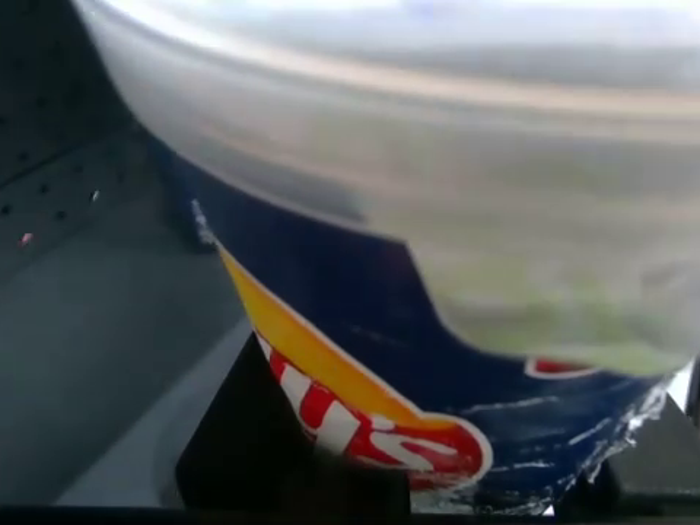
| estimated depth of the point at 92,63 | 310 mm |
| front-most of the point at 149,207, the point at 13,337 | the point at 13,337 |
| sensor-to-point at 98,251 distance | 341 mm |
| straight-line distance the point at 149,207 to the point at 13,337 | 125 mm |
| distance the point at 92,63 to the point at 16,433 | 220 mm |
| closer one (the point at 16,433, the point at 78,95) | the point at 16,433 |
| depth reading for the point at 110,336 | 293 mm |
